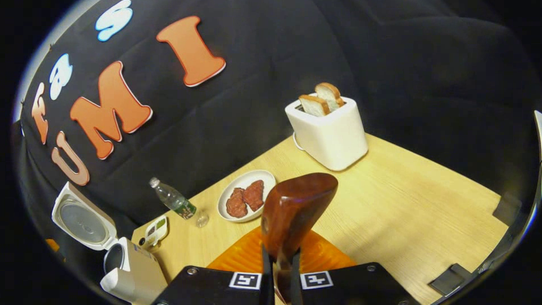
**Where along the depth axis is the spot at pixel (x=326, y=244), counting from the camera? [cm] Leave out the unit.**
10.4

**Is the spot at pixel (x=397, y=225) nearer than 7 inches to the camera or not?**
no

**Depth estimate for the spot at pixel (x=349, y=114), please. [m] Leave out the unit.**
0.347

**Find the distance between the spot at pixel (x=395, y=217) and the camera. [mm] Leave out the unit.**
254

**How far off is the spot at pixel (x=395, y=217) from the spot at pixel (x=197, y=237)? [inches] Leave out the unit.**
20.3

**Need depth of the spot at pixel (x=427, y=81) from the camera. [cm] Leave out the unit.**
38.3

